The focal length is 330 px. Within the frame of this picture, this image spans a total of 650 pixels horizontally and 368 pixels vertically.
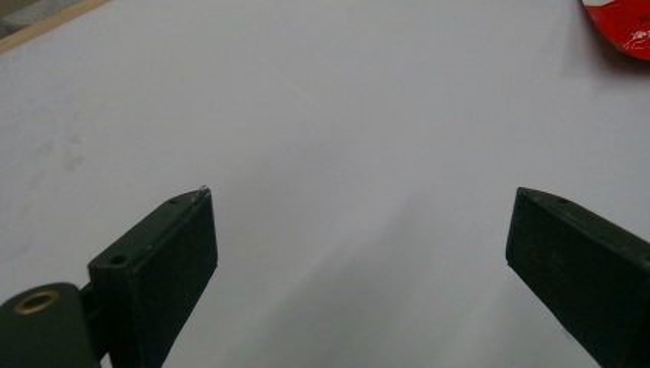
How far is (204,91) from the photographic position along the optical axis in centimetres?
22.7

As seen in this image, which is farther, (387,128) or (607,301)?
(387,128)

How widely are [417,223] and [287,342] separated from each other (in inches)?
3.00

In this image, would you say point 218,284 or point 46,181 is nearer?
point 218,284

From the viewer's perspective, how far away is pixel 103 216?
178 mm

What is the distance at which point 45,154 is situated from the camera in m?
0.21

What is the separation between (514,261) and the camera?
0.10 m

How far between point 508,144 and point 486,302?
8.4 cm

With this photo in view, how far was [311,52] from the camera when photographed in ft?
0.77

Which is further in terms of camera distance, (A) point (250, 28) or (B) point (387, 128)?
(A) point (250, 28)

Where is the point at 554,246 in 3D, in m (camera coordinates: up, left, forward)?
(-0.015, -0.056, 0.081)

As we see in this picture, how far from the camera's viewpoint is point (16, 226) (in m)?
0.18

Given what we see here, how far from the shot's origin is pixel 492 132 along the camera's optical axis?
17.6cm

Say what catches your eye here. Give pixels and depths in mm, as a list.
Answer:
- packet (621, 26): 188 mm

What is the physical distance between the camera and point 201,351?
0.441 feet

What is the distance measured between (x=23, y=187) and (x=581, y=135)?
1.029 feet

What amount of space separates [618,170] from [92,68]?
1.145ft

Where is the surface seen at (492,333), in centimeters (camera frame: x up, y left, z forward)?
(-5.6, -6.3, 12.4)
